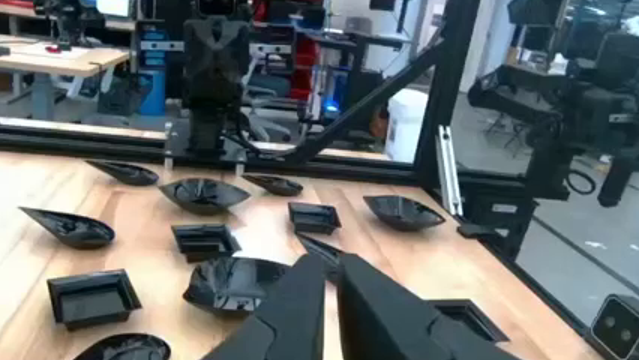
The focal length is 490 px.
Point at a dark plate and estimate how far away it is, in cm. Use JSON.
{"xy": [203, 197], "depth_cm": 59.2}
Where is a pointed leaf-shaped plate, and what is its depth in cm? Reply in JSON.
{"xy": [137, 176], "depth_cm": 64.7}
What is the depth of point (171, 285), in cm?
43.6
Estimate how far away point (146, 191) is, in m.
0.634
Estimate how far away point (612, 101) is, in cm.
67.8
